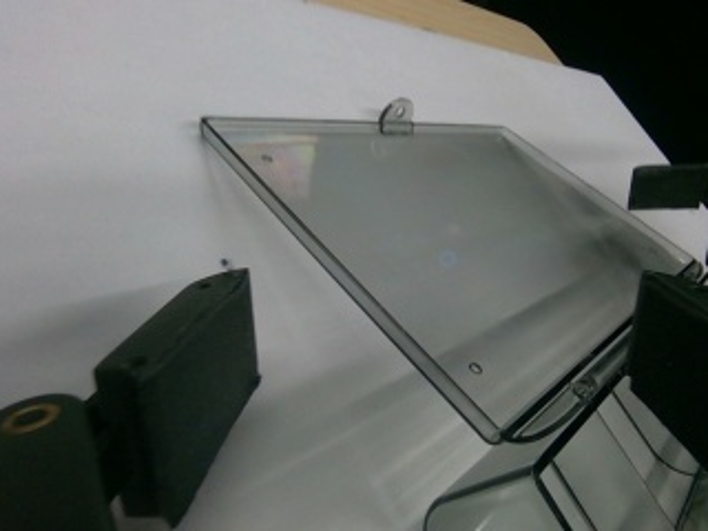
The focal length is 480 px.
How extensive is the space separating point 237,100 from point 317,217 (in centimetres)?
5.1

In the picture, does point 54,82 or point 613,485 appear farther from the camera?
point 613,485

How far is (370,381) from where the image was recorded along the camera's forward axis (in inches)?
5.38

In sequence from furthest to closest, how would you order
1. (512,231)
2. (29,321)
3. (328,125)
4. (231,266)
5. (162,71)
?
1. (512,231)
2. (328,125)
3. (162,71)
4. (231,266)
5. (29,321)

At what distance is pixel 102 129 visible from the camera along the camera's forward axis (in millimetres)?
136

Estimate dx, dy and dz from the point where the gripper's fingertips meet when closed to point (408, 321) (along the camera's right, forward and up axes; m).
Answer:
(-0.003, 0.042, -0.011)

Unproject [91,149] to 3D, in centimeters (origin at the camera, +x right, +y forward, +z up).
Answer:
(-6.8, 13.1, 3.0)

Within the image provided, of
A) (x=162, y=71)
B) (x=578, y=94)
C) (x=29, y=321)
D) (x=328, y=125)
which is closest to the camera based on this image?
(x=29, y=321)

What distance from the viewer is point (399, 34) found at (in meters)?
0.271

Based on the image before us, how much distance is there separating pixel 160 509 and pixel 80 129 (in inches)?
4.21

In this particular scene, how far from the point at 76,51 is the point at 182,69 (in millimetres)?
30

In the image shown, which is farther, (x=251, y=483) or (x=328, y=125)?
(x=328, y=125)

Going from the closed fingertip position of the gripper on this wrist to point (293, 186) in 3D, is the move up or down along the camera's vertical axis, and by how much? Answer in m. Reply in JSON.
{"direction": "up", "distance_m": 0.033}

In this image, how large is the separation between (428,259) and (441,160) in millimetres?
65

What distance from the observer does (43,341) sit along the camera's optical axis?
10.2 cm

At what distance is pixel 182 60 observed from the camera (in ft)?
0.547

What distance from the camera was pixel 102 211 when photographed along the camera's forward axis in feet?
0.405

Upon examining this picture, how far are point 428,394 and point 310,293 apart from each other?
0.047 metres

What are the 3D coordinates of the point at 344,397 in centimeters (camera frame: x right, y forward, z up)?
(-0.2, 13.0, -3.5)

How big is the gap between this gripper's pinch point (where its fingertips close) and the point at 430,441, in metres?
0.049

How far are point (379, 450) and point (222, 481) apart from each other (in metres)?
0.041

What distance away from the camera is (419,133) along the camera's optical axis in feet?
0.733

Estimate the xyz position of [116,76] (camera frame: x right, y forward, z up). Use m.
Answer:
(-0.070, 0.148, 0.056)

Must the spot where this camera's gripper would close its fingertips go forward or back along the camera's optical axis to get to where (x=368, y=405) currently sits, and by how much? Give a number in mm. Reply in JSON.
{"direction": "forward", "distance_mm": 20}

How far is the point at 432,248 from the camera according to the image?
182mm

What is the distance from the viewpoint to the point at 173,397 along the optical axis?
0.063 metres
